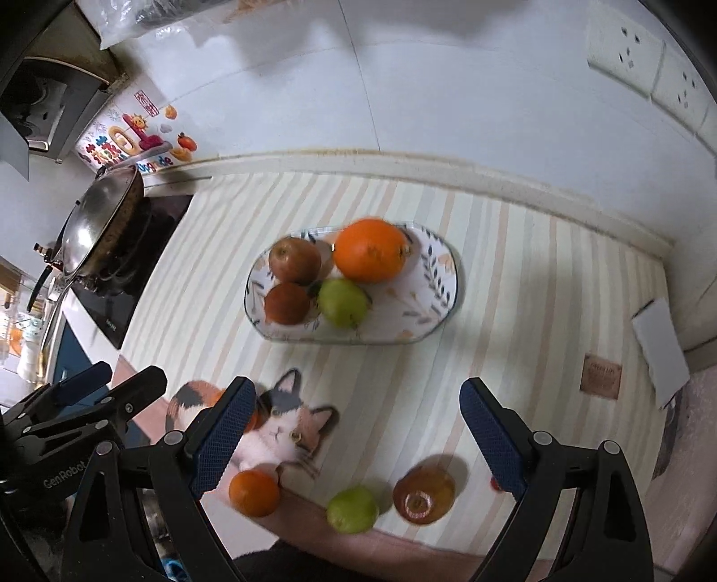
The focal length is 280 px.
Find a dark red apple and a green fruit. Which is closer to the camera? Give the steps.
Dark red apple: at (295, 259), depth ~ 32.0 cm
Green fruit: at (352, 512), depth ~ 21.5 cm
Comparison: 21.5 < 32.0
Answer: green fruit
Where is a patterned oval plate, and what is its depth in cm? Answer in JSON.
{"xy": [412, 304], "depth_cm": 32.7}
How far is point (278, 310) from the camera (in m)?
0.316
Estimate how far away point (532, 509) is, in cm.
4.1
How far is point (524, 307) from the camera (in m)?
0.300
